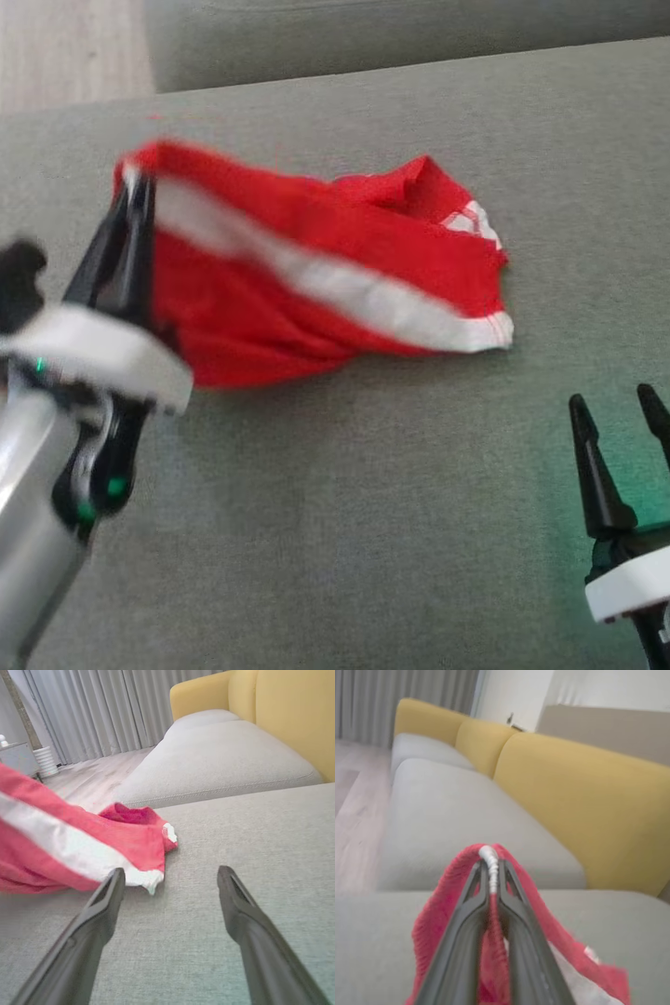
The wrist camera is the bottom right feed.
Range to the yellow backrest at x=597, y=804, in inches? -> 31.4 in
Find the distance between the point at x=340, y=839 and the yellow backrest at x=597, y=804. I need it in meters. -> 1.072 m
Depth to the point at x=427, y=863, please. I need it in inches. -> 19.4 in
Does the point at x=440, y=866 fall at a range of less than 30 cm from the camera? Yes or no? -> no
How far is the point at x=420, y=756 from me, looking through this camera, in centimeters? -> 145.0 cm
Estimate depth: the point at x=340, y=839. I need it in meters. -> 1.006 m
